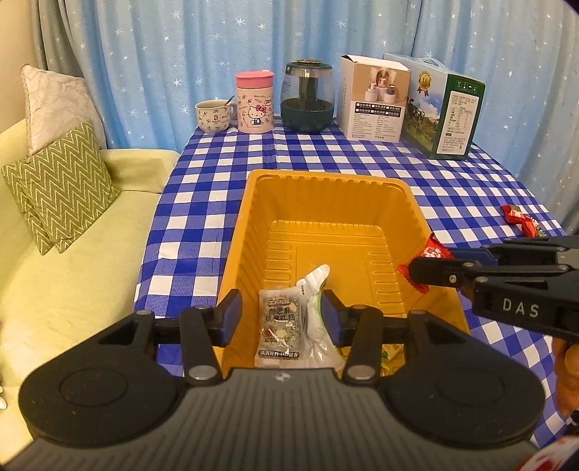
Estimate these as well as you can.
1. Tell me the distance from the viewpoint to the green box at 445,112. [cm] Return JSON.
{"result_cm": 45}
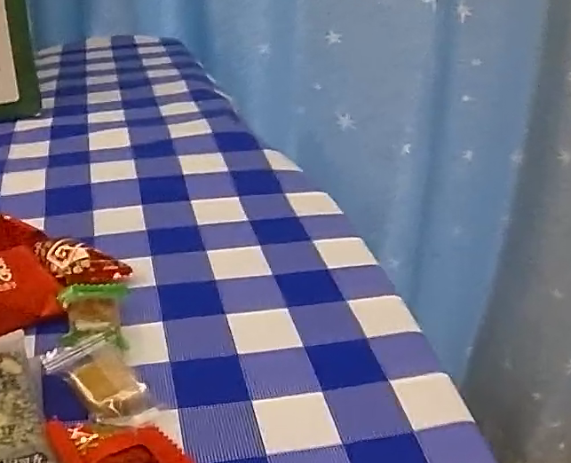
2. Tell me the distance from the viewpoint to the tan candy at 99,383. [cm] Return JSON.
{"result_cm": 23}
